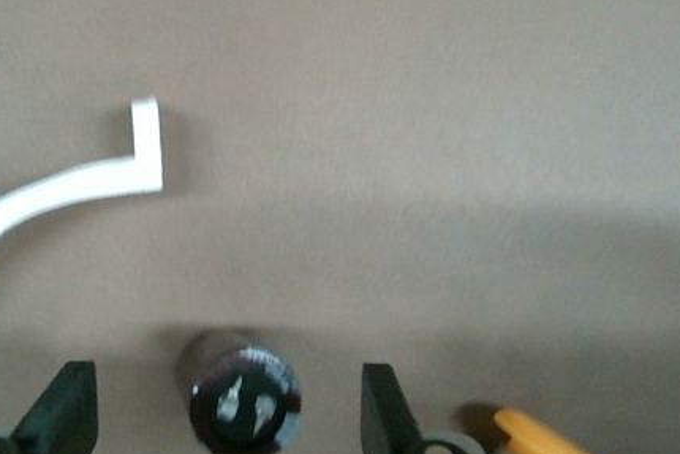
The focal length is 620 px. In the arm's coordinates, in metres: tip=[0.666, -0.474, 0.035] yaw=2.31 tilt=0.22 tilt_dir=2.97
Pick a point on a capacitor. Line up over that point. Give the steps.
Capacitor: at (245, 401)
Where the gripper would land: (227, 411)
Error right in the image ≈ 0.003 m
Error up in the image ≈ 0.007 m
Image right, in the arm's axes = (cos(yaw), sin(yaw)) = (cos(2.31), sin(2.31)) = (-0.674, 0.739)
Image up, in the arm's axes = (-sin(yaw), cos(yaw)) = (-0.739, -0.674)
Move = error right · image right + error up · image up = 0.003 · (-0.674, 0.739) + 0.007 · (-0.739, -0.674) = (-0.007, -0.003) m
Target = tip + move = (0.666, -0.474) + (-0.007, -0.003) = (0.659, -0.477) m
Distance to move = √((-0.007)² + (-0.003)²) = 0.008 m
Already lined up (within 0.02 m)? 0.008 < 0.02, so yes
